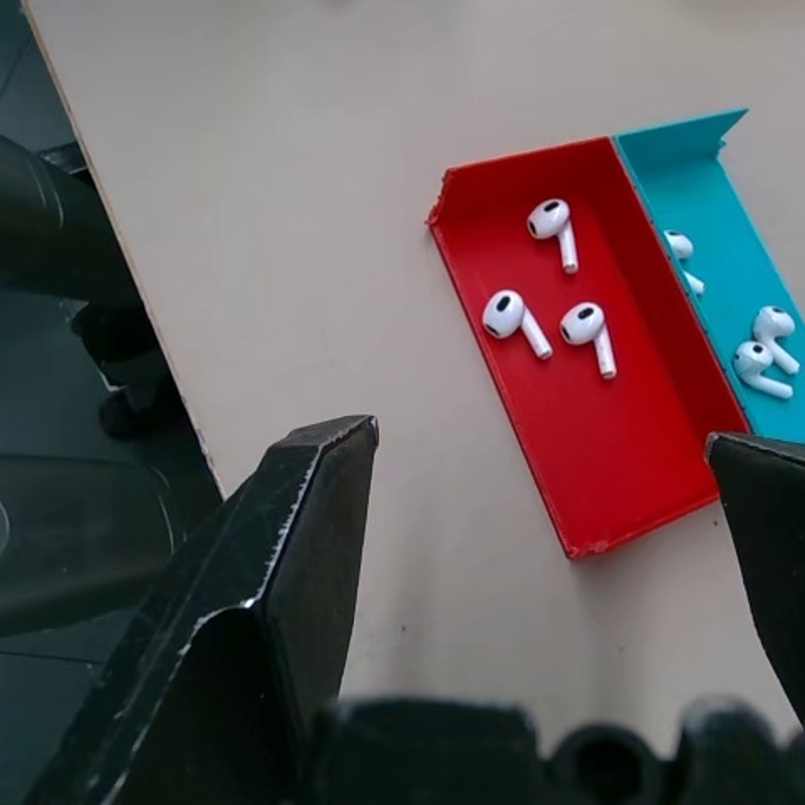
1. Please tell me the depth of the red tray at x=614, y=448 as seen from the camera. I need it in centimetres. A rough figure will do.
about 26 cm
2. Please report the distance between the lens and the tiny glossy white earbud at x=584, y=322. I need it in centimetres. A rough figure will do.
about 26 cm
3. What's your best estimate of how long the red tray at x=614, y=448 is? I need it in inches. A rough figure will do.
about 6 in
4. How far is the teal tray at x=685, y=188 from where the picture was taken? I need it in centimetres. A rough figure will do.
about 31 cm
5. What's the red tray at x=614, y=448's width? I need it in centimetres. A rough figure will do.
about 8 cm
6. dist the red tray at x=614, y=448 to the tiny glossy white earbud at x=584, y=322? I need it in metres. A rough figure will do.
about 0.05 m
